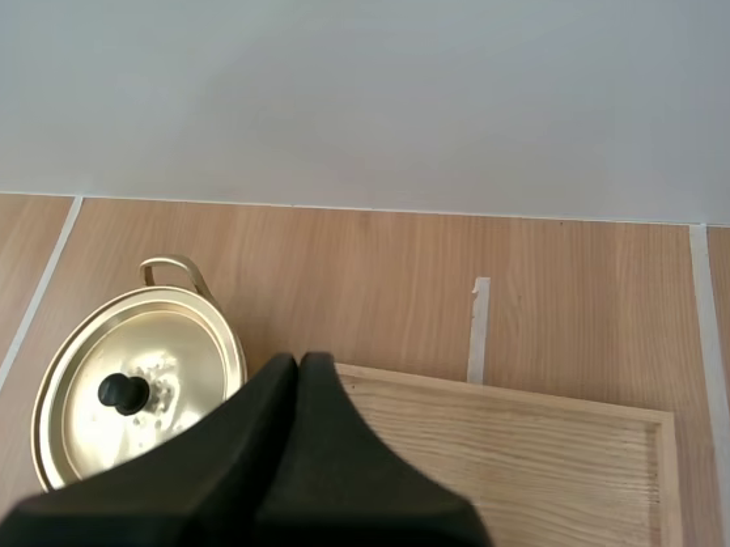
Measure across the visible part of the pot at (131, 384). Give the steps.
Physical span ≈ 16.7 cm
Edges: (31, 421), (220, 314)
Span in the image = √((220 - 31)² + (421 - 314)²) = 217 px
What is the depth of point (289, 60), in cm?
31.3
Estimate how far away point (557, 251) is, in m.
0.420
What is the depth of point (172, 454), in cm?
6.8
